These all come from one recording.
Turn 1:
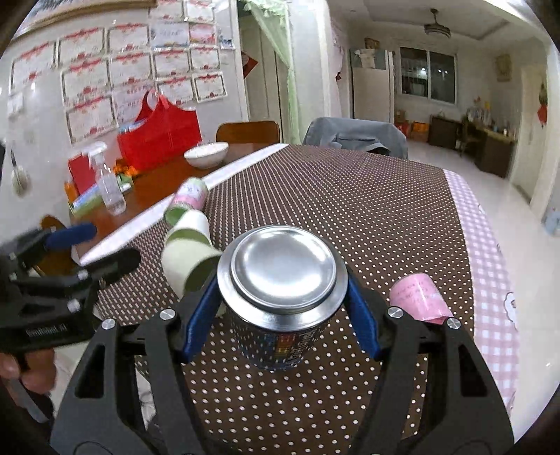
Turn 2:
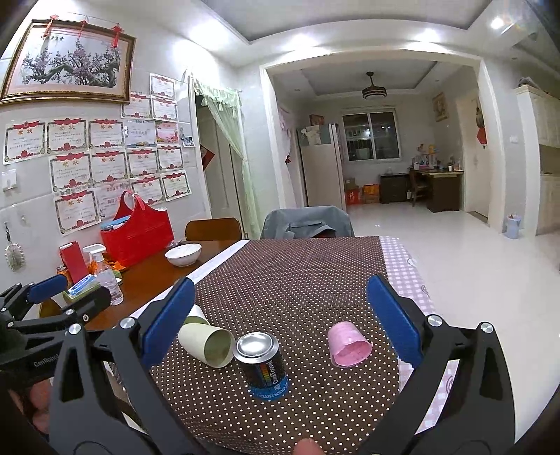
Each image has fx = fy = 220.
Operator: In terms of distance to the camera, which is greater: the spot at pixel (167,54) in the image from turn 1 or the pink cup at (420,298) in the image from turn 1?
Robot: the spot at pixel (167,54) in the image from turn 1
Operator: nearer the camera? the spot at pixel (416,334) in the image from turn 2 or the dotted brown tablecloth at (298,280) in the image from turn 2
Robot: the spot at pixel (416,334) in the image from turn 2
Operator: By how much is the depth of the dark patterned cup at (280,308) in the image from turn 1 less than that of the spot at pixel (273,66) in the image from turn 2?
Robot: 87.3 in
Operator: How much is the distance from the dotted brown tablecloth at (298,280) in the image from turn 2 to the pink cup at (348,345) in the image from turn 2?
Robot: 13.3 in
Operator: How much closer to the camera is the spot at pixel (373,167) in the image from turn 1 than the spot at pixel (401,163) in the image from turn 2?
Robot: 153.0 in
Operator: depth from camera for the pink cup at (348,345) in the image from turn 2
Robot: 11.3 in
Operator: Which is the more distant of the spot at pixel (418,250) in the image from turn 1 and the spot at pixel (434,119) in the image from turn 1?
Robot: the spot at pixel (434,119) in the image from turn 1
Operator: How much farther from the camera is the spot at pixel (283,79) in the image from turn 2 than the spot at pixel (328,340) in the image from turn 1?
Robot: 114.8 in
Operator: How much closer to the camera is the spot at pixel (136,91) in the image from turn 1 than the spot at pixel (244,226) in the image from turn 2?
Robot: 79.0 in
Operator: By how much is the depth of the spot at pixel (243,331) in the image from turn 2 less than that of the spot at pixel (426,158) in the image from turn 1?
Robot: 92.6 in
